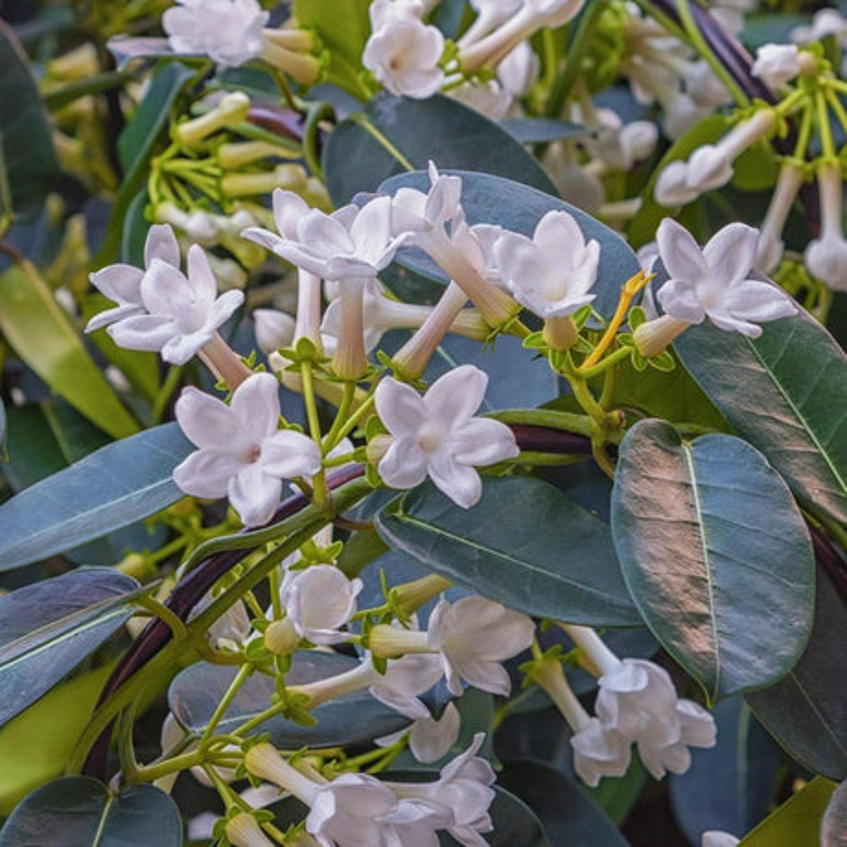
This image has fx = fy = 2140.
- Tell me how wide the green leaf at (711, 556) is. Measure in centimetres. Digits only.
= 4.2
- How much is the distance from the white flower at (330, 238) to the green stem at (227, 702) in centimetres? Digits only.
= 11.8
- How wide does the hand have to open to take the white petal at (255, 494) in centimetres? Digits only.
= 1.1
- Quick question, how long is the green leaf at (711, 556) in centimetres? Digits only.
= 6.6
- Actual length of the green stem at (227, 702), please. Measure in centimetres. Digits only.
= 2.3
